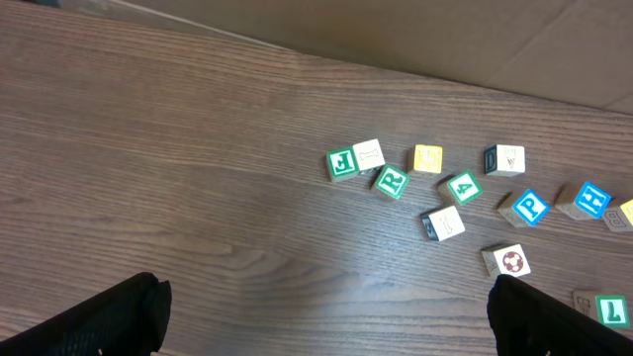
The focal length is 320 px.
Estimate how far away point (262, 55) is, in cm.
41.6
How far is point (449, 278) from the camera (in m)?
0.360
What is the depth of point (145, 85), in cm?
41.0
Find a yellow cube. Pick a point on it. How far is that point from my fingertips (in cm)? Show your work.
Where the fingertips would meet: at (314, 292), depth ≈ 9.5 cm
Yellow cube: at (425, 154), depth ≈ 35.6 cm
Forward = object depth − fingertip depth = 35.6 − 9.5 = 26.1 cm
Right of the fingertips ≈ 12.1 cm
Down from the fingertips ≈ -6.0 cm
Distance = √(forward² + right² + down²) = √(26.1² + 12.1² + (-6.0)²) = 29.4 cm
